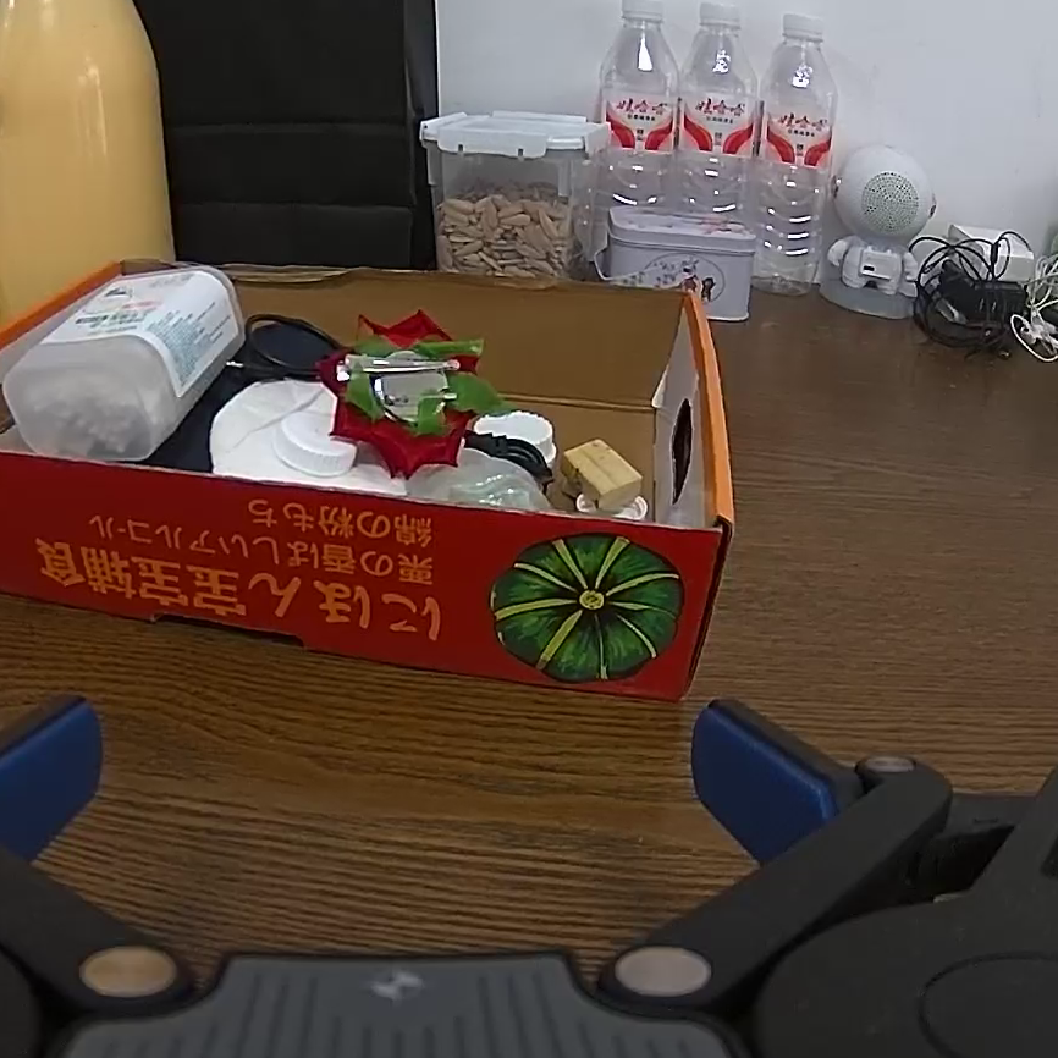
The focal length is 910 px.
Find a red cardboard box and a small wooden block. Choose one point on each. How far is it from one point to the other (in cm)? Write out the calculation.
Red cardboard box: at (536, 599), depth ≈ 27.7 cm
Small wooden block: at (591, 466), depth ≈ 38.1 cm
Offset in the image plane ≈ 5.9 cm
Depth offset = 38.1 - 27.7 = 10.4 cm
Total distance = √(offset in the image plane² + depth offset²) = √(5.9² + 10.4²) = 12.0 cm
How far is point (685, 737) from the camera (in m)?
0.276
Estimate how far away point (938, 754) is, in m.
0.259
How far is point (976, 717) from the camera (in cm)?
27.1
